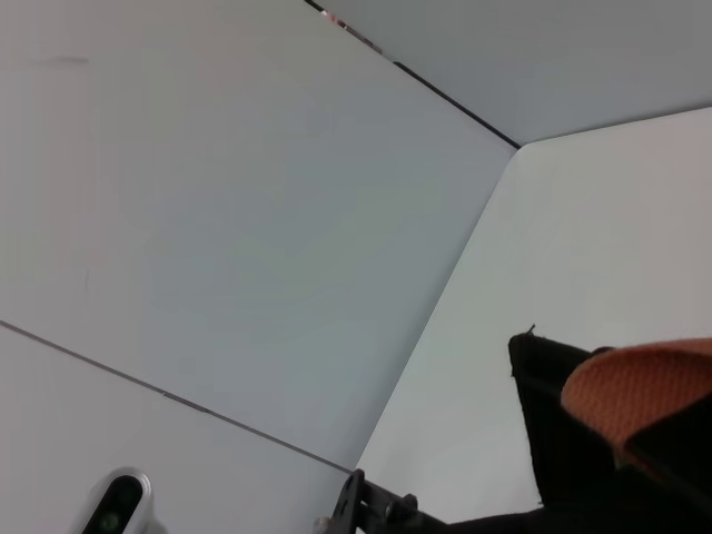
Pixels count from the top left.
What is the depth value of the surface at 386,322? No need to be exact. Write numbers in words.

Twenty-eight inches

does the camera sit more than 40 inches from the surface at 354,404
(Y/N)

N

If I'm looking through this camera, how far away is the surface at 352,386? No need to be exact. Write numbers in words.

Twenty-eight inches

